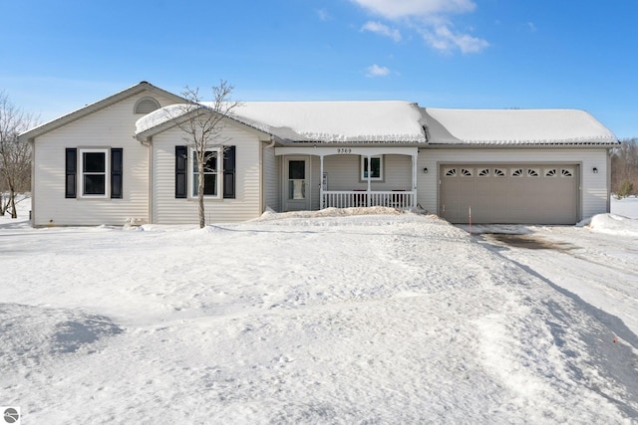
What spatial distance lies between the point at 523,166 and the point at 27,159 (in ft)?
83.3

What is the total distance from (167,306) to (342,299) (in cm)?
217

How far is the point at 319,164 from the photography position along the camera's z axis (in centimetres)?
1989

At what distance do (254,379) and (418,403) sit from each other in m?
1.24

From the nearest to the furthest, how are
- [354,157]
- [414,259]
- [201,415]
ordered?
[201,415], [414,259], [354,157]

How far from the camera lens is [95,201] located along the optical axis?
17594mm

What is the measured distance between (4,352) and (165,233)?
9.63m

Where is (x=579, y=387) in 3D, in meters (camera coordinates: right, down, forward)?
(2.02, 1.36, 4.01)

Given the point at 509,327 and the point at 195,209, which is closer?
the point at 509,327

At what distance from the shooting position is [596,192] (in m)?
19.9

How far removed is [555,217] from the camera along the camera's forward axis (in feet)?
66.4

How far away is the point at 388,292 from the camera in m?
7.01

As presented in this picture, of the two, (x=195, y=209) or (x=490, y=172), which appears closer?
(x=195, y=209)

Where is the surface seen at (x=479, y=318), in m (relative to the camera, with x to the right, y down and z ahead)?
(1.77, 1.16, 5.69)

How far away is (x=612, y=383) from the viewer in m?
4.25

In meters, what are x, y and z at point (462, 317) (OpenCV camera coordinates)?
(1.58, 1.16, 5.73)

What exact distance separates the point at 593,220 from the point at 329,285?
1534cm

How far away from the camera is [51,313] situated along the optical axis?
550 cm

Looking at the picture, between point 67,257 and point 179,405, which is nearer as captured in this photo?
point 179,405

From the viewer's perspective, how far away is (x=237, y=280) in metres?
7.59

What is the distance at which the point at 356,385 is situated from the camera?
3908 millimetres

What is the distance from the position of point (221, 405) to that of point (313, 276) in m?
4.44

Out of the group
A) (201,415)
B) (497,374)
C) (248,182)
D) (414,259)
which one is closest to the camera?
(201,415)
